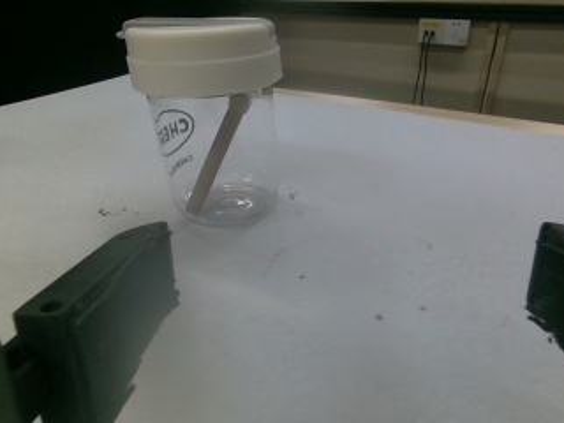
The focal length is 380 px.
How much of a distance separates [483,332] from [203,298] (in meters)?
0.13

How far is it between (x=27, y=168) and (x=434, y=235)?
34.1 cm

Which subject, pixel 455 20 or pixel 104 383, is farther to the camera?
pixel 455 20

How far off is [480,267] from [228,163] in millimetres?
151

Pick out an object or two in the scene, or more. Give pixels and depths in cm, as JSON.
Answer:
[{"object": "pale stick", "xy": [214, 154], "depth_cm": 21.7}]

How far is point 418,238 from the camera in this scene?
0.739 feet

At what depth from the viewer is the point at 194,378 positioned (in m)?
0.16

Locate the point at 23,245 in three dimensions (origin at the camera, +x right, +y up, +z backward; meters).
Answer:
(-0.156, -0.021, -0.246)

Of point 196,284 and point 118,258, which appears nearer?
point 118,258

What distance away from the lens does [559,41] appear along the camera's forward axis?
3.745 feet

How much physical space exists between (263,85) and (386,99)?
1.43 metres

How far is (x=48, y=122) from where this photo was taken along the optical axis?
46.2cm

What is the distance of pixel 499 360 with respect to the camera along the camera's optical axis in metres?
0.15

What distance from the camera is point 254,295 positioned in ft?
0.64

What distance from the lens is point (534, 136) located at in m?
0.35

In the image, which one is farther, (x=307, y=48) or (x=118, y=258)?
(x=307, y=48)

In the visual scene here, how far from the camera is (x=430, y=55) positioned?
4.428 feet

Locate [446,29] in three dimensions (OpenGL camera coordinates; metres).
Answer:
(0.568, 0.630, -1.270)
